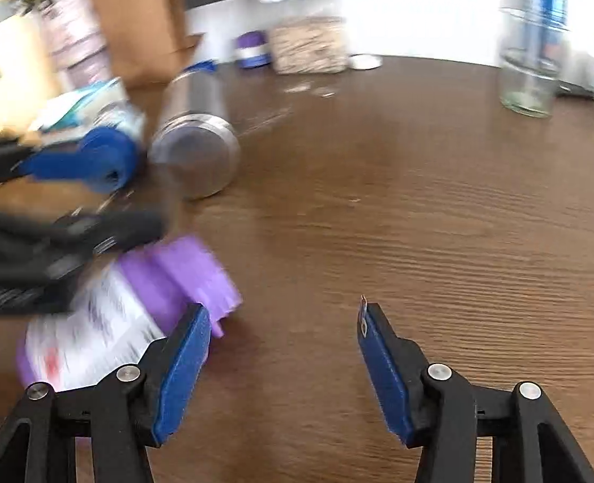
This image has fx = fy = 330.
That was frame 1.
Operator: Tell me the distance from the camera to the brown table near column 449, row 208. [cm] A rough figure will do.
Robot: Roughly 19 centimeters.
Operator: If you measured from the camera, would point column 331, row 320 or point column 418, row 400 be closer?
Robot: Point column 418, row 400 is the nearer one.
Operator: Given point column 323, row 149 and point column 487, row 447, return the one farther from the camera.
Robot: Point column 323, row 149, I'd say.
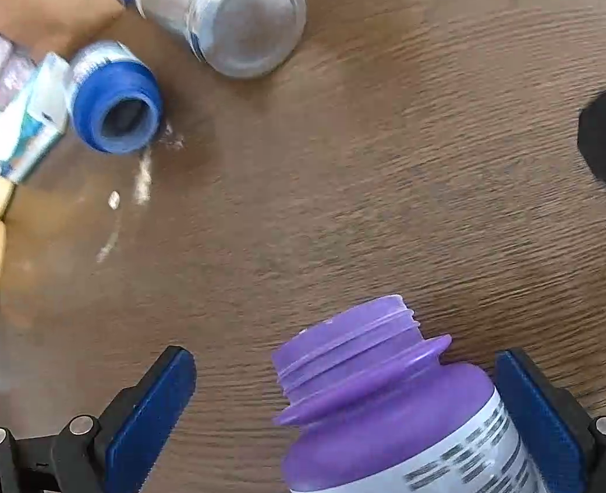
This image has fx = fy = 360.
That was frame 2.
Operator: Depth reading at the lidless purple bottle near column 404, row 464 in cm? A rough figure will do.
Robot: I'd say 6 centimeters.
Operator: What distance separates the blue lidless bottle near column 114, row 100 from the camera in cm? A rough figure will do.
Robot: Roughly 16 centimeters.
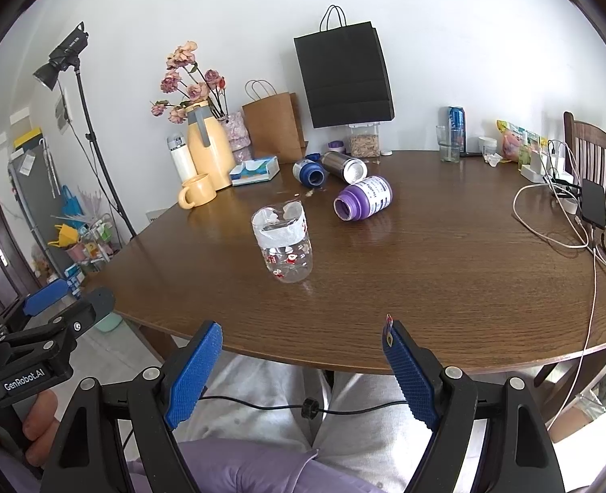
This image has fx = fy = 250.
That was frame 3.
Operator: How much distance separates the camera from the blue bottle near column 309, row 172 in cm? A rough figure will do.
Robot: Somewhere near 55 centimeters.
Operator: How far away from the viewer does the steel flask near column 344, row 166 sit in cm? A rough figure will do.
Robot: Close to 53 centimeters.
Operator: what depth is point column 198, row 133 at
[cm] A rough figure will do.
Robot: Approximately 65 centimeters.
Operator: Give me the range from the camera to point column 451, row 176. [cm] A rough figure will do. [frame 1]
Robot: That's 21 centimeters.
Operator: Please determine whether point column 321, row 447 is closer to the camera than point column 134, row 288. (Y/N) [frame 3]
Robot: Y
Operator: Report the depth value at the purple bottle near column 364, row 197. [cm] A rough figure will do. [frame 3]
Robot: Maybe 38 centimeters.
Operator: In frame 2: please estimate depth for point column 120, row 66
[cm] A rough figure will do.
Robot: Its depth is about 17 centimeters.
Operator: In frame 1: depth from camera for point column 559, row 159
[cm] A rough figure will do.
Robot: It's 21 centimeters away.
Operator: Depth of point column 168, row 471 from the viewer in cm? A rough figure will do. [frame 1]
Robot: Close to 11 centimeters.
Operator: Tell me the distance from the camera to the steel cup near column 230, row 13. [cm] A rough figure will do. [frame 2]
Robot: It's about 14 centimeters away.
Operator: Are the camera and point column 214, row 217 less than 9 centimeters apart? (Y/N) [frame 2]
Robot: N
